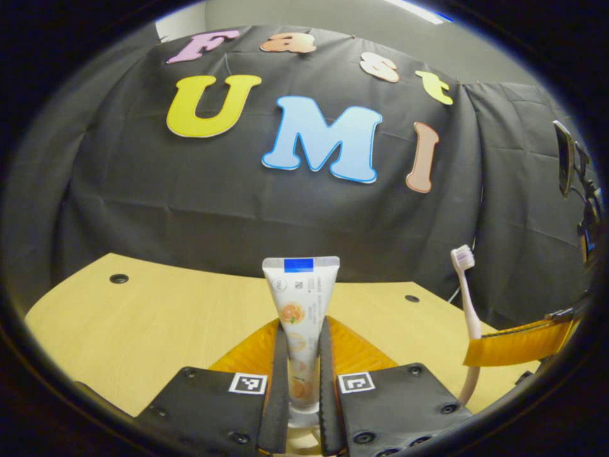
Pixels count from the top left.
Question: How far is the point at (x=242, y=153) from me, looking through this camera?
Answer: Approximately 58.6 cm.

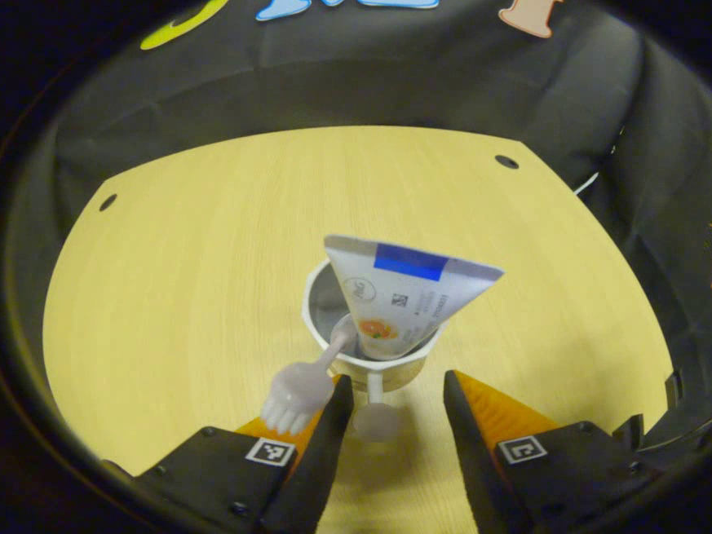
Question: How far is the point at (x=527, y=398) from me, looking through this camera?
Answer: Approximately 20.4 cm.

